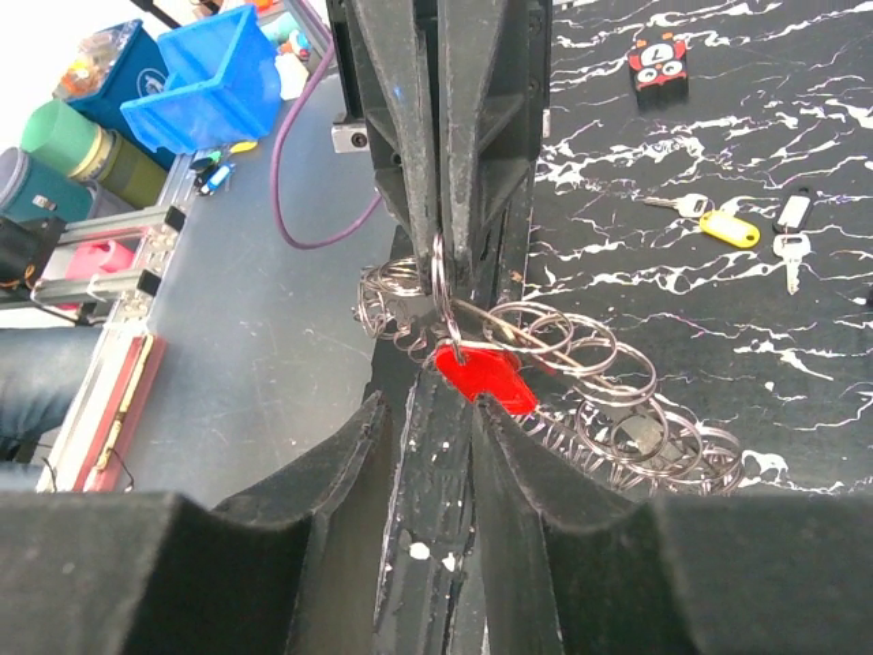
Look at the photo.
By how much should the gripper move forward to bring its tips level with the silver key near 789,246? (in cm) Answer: The gripper's remaining advance to be level with the silver key near 789,246 is 24.6 cm.
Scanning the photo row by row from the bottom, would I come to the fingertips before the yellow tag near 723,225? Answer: Yes.
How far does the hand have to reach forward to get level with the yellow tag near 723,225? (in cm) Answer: The forward distance from the fingertips along the gripper's pointing direction to the yellow tag near 723,225 is 27.9 cm.
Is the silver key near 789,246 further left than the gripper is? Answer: no
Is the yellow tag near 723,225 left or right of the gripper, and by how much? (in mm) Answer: The off-center distance of the yellow tag near 723,225 from the gripper centerline is 243 mm right.
